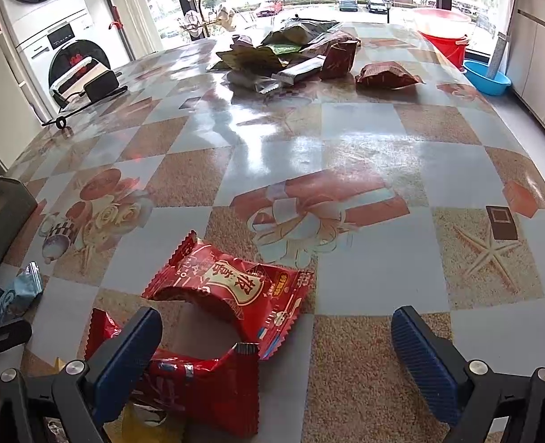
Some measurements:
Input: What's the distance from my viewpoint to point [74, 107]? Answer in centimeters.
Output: Somewhere near 43.5 centimeters.
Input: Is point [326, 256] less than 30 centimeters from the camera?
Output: yep
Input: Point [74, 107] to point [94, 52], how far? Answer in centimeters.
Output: Looks like 128.4 centimeters.
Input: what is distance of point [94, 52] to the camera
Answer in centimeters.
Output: Depth: 118.7 centimeters.
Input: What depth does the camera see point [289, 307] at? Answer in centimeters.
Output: It's about 11.2 centimeters away.
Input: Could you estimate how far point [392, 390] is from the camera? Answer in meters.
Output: Around 0.089 meters.
